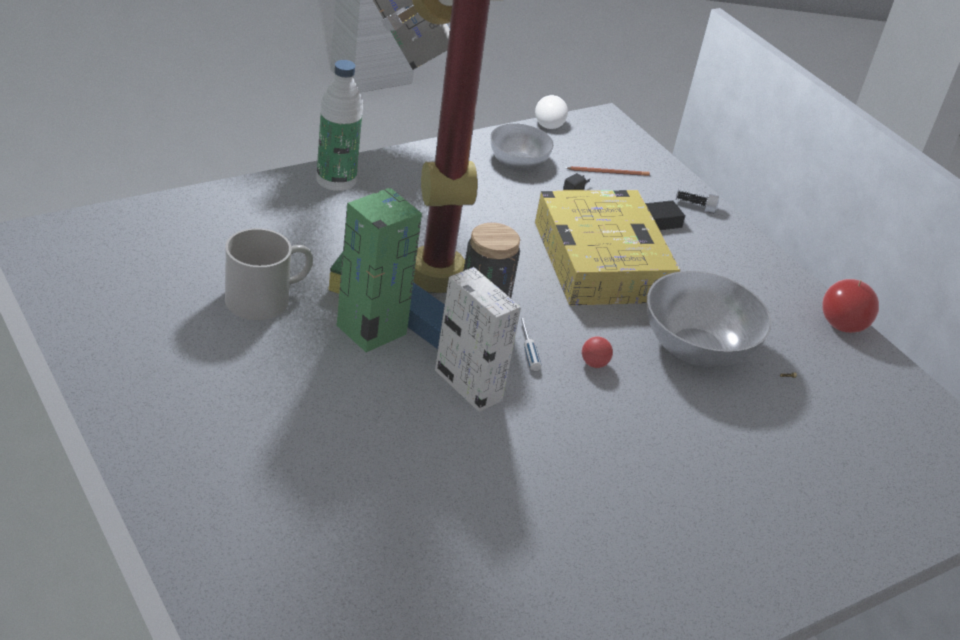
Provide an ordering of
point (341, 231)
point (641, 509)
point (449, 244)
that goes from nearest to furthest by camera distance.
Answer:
1. point (641, 509)
2. point (449, 244)
3. point (341, 231)

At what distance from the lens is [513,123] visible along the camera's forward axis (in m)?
2.132

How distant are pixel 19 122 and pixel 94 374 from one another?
7.030 ft

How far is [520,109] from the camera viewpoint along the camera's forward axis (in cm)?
393.2

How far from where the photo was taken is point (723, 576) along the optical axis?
4.879 ft

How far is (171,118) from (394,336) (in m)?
2.128

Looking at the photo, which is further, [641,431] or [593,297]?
[593,297]

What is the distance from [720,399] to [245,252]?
677 millimetres

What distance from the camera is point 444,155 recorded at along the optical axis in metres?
1.700

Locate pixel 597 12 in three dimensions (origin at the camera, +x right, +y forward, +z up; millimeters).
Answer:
(417, 4536, 1092)

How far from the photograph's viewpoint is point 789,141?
2.237 m

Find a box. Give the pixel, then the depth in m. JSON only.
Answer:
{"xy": [378, 268], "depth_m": 1.619}

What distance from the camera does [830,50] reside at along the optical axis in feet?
14.949

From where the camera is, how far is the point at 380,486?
1523mm

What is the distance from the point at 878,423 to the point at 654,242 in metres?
0.411

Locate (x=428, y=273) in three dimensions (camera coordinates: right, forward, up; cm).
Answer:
(-7.3, 180.2, 6.6)

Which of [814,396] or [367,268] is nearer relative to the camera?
[367,268]

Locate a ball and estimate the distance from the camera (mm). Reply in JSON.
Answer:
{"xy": [551, 112], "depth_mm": 2182}

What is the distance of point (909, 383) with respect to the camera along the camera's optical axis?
5.944 feet
